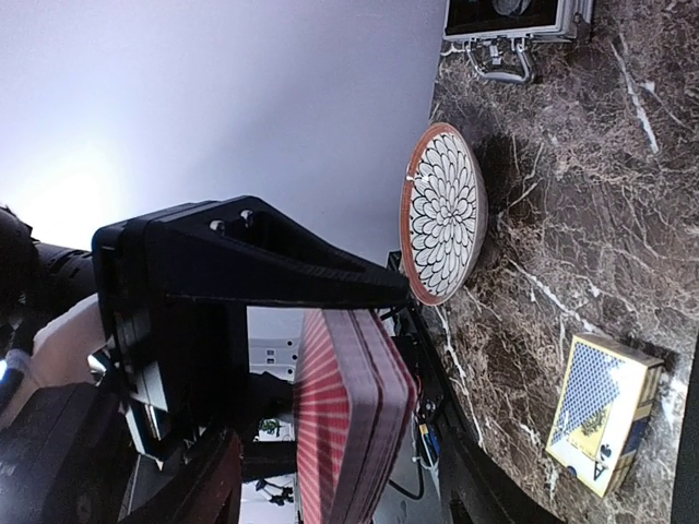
Prompt: Say the depth of point (422, 210). Answer in cm.
Response: 47.7 centimeters.

Prompt: Estimate depth: point (494, 399). Answer in cm.
Response: 32.7 centimeters.

Prompt: How far is point (102, 492) from where the picture was taken? Answer in cm.
Response: 6.9 centimeters.

Prompt: What's the distance from my viewpoint to point (87, 213)? Answer in cm.
Response: 54.2 centimeters.

Prompt: Give me the range from the camera to point (600, 459). Answer in cm.
Response: 16.8 centimeters.

Prompt: Camera-to-point (535, 209) range? Answer in cm.
Response: 28.1 centimeters.

Prompt: how far is it point (600, 459) to point (422, 210)
Answer in cm.
Response: 36.6 centimeters.

Prompt: Can you tell how far point (665, 275) is from the camera? Answer in cm.
Response: 15.5 centimeters.

